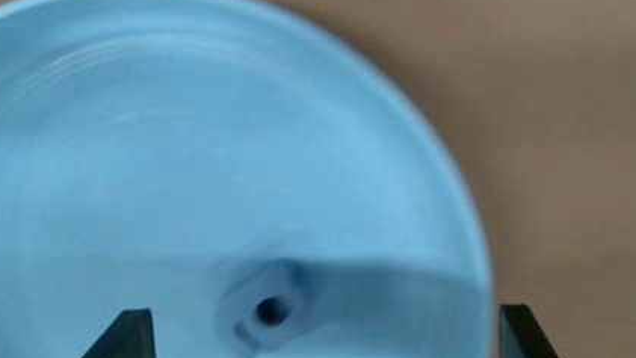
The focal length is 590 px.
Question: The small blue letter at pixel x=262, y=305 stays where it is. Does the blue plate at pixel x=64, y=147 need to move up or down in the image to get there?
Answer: down

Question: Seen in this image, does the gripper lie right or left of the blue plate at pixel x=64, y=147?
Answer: right

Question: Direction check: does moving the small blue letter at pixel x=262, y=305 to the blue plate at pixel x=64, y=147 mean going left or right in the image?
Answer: left

